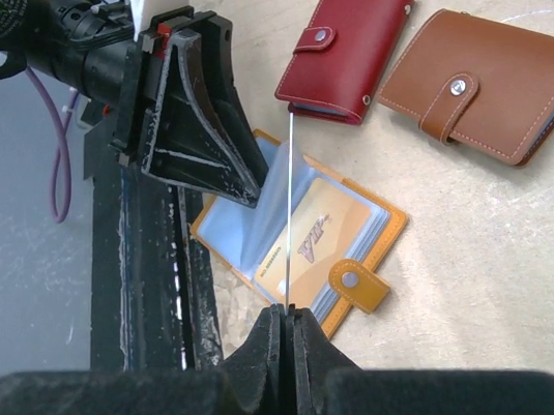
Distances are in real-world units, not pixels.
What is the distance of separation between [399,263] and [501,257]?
59 mm

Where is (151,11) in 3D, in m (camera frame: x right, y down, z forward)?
(-0.071, -0.112, 0.261)

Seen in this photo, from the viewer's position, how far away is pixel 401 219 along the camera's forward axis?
0.903 ft

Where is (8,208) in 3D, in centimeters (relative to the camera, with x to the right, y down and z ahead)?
(-35.4, 0.2, 60.4)

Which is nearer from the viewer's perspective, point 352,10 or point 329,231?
point 329,231

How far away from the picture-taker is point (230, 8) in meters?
0.465

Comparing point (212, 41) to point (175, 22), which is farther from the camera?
point (212, 41)

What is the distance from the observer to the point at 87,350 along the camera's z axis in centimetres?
41.3

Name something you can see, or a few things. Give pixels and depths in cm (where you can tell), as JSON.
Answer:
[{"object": "dark red wallet", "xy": [345, 47], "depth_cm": 32.5}, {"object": "whitish card", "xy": [290, 213]}, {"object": "card holder", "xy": [370, 244], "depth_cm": 27.8}, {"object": "yellow-orange card", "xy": [319, 229], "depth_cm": 30.0}, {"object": "brown wallet", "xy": [489, 79], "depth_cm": 25.4}]

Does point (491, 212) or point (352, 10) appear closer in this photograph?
point (491, 212)

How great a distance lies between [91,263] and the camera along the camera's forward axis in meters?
0.452

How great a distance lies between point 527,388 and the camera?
1.26 inches

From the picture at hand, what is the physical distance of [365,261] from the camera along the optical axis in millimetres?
278

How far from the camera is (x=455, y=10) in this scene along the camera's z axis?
0.306 meters

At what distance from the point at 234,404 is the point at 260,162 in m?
0.297

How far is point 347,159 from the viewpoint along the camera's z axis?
1.051 feet

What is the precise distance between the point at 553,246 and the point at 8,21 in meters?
0.314

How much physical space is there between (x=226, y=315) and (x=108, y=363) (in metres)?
0.130
